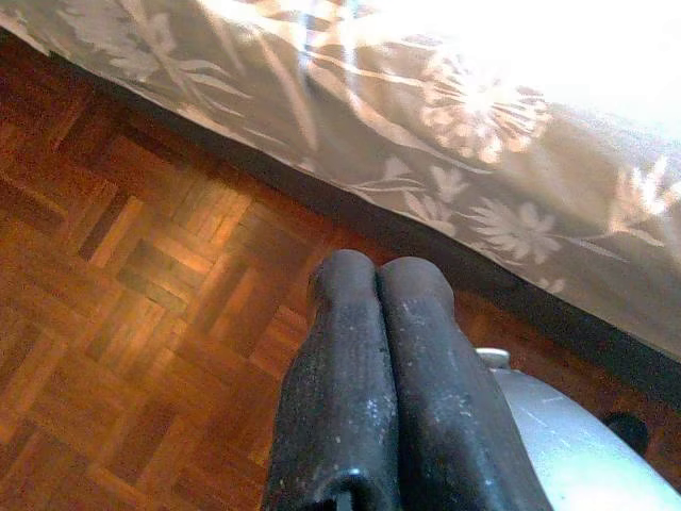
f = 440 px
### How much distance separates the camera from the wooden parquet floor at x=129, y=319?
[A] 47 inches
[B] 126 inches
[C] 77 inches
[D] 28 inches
D

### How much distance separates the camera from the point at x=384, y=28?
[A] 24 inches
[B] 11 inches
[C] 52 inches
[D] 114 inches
B

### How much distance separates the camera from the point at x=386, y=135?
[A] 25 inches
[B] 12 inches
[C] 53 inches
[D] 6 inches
B

